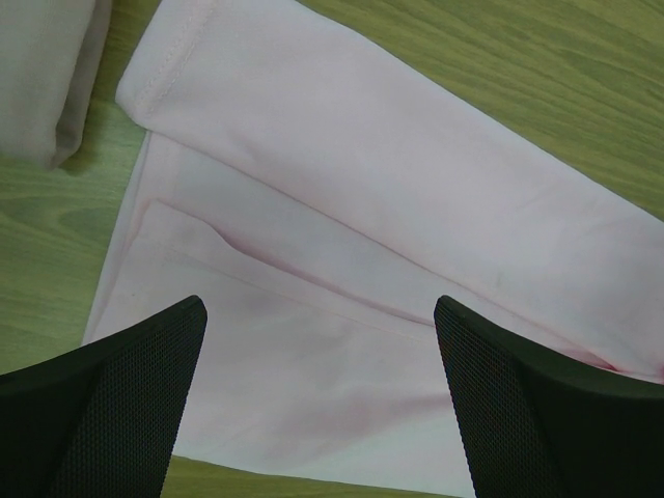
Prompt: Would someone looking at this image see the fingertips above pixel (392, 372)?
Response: Yes.

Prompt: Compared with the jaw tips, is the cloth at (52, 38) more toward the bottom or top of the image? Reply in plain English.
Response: The cloth at (52, 38) is nearer the top of the image than the jaw tips.

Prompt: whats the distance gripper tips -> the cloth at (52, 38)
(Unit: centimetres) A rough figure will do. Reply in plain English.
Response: The straight-line distance between the gripper tips and the cloth at (52, 38) is 14 cm.

